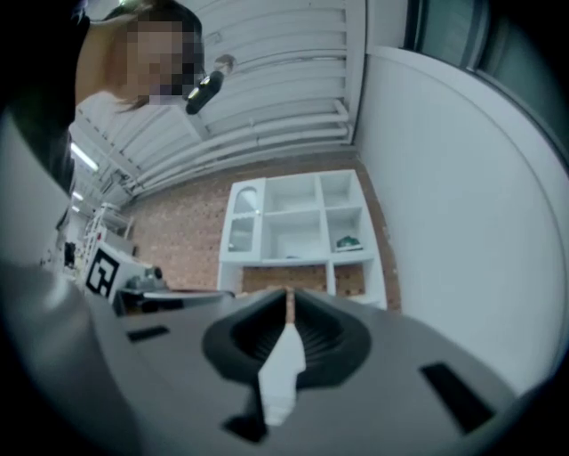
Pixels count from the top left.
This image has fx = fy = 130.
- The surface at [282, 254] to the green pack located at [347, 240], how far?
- 487 millimetres.
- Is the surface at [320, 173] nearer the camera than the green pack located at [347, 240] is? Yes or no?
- No.
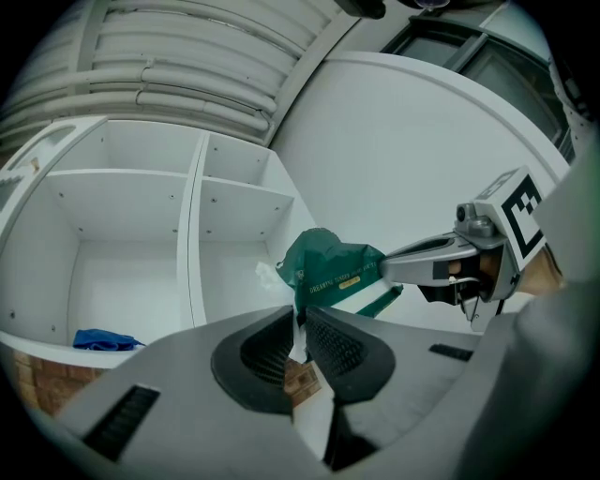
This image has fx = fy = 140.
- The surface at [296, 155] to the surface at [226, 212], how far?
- 819 millimetres.
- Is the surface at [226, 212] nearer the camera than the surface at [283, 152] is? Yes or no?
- Yes.
